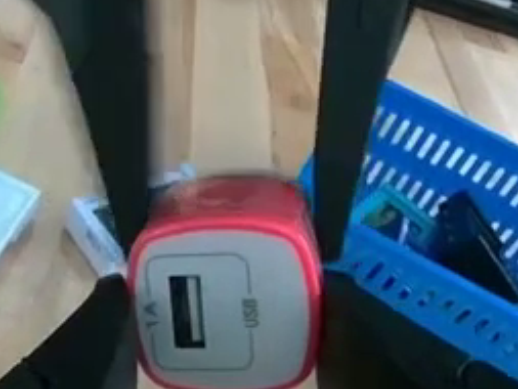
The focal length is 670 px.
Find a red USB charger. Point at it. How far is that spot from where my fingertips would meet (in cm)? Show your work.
Where the fingertips would meet: pixel (242, 312), depth: about 10.9 cm
Red USB charger: pixel (224, 275), depth: about 9.8 cm
Ahead = object depth - fingertip depth = 9.8 - 10.9 = -1.1 cm
Right of the fingertips: about -0.4 cm
Down from the fingertips: about -0.7 cm
Distance = sqrt(ahead^2 + right^2 + down^2) = sqrt((-1.1)^2 + (-0.4)^2 + (-0.7)^2) = 1.4 cm
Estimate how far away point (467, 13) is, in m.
0.53
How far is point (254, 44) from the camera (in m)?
0.41
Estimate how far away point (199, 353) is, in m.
0.10
